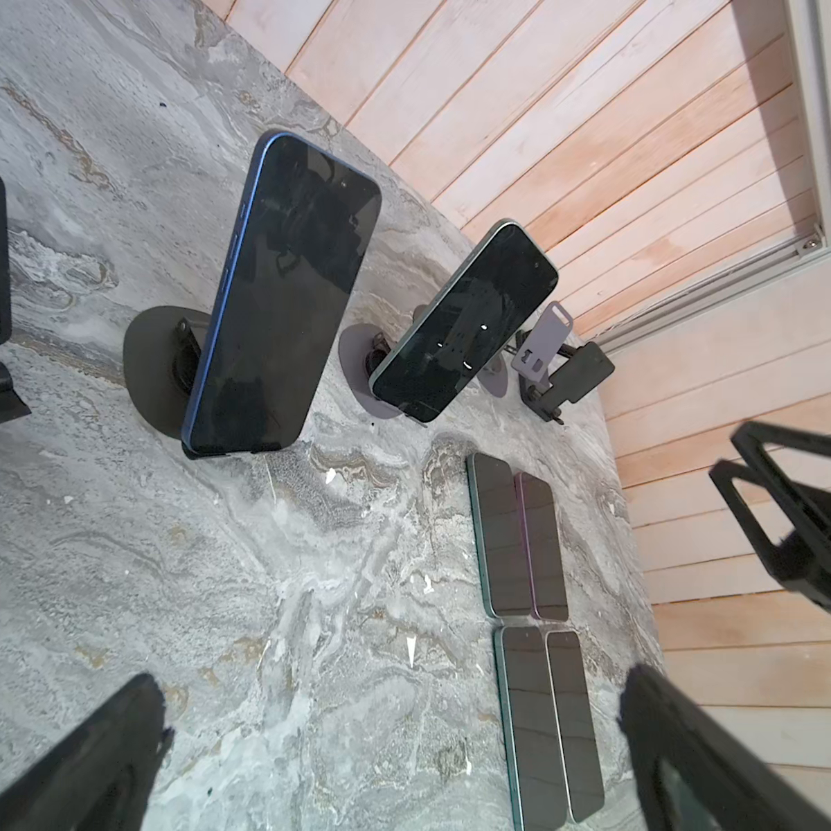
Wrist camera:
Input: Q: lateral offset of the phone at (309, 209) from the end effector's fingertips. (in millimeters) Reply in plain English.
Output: The horizontal offset in the image from the tool tip to the phone at (309, 209) is 36 mm to the left.
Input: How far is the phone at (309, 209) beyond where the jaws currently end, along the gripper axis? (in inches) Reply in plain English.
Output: Measured along the approach axis, the fingertips are short of the phone at (309, 209) by 6.3 in.
